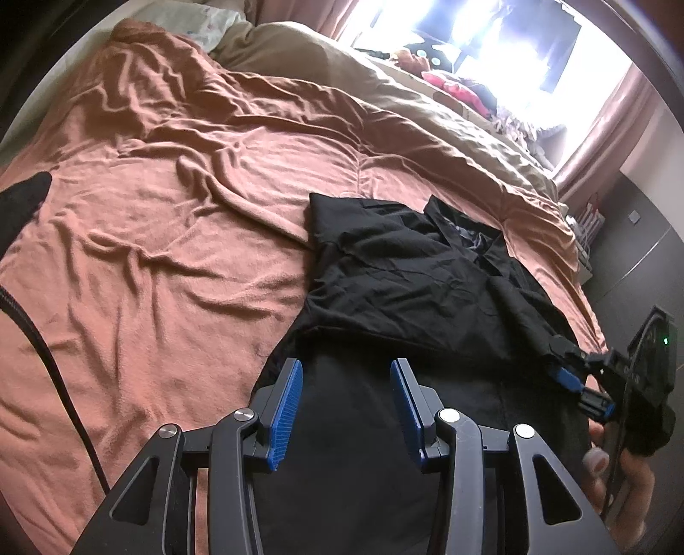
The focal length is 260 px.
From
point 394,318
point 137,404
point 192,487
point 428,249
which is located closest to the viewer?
point 192,487

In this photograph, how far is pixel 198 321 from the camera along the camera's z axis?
0.178 metres

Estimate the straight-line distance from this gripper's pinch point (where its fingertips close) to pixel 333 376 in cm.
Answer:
5.8

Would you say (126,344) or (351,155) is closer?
(126,344)

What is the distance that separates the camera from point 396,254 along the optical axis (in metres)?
0.278

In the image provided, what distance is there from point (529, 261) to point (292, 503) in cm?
66.0

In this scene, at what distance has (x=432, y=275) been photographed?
10.77 inches

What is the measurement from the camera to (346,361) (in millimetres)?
194

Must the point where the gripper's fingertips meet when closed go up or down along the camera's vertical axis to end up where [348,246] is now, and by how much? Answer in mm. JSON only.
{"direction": "up", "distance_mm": 82}

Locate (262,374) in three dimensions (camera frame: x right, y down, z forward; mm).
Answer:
(-55, 54, 163)

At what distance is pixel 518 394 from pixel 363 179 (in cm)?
39.2

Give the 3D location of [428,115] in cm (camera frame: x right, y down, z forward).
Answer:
(27.0, -57.3, 66.1)

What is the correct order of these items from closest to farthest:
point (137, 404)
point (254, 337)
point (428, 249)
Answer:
1. point (137, 404)
2. point (254, 337)
3. point (428, 249)

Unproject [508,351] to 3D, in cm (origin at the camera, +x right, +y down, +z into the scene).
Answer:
(19.2, 6.7, 25.6)

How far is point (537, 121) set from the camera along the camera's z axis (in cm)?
118.7

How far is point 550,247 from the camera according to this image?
574 mm

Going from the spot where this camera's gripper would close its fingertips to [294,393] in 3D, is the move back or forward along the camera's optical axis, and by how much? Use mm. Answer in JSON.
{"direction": "back", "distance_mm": 30}

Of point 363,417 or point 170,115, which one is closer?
point 363,417

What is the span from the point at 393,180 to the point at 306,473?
47.1 centimetres

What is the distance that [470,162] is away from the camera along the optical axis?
54.1 cm

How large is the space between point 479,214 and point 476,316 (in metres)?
0.377

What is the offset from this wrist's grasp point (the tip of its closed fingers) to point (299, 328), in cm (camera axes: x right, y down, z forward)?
(-3.2, -1.0, 5.6)

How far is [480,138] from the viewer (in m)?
0.717

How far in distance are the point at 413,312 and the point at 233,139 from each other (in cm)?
38.6

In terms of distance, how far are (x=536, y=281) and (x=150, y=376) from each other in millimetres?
598

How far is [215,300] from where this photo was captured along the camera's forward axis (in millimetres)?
193
